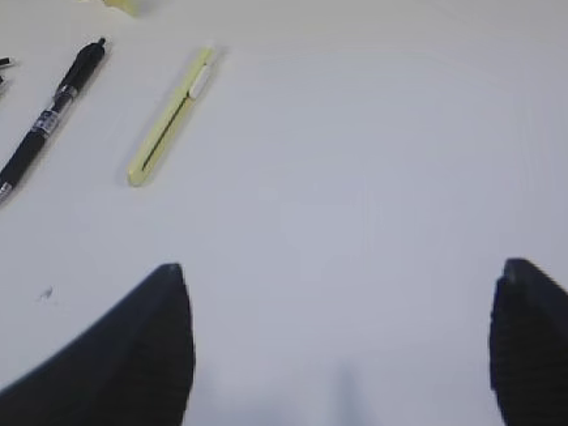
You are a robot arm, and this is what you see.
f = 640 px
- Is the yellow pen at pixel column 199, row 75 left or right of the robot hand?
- left
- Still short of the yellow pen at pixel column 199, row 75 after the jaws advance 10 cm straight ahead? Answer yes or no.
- yes
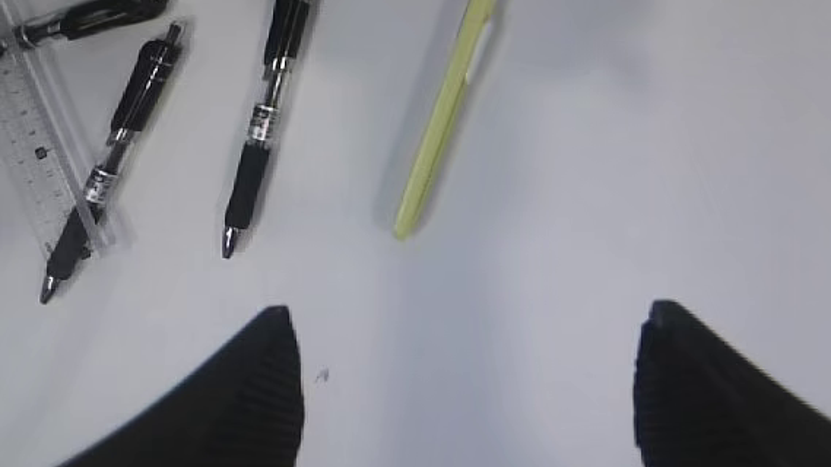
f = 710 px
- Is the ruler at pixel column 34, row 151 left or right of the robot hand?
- left
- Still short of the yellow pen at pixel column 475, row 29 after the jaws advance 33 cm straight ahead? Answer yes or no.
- no
